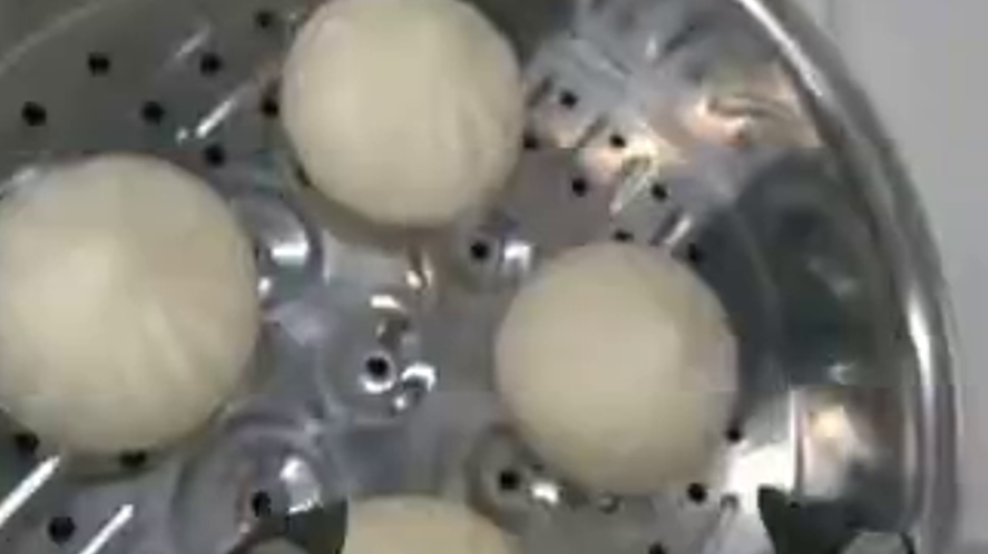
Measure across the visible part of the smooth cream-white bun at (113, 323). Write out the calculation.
Real size ≈ 7.2 cm
Endpoints: (81, 162), (138, 446)
Apparent size = √((138 - 81)² + (446 - 162)²) = 290 px
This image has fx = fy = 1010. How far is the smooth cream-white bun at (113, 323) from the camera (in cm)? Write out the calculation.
Distance = focal length × real size / apparent size = 1010 × 7.2 / 290 = 25.1 cm
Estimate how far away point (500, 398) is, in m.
0.305
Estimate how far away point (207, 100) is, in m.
0.310
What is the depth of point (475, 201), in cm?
30.4
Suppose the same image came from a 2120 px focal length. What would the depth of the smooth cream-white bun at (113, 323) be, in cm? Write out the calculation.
Distance = focal length × real size / apparent size = 2120 × 7.2 / 290 = 52.6 cm
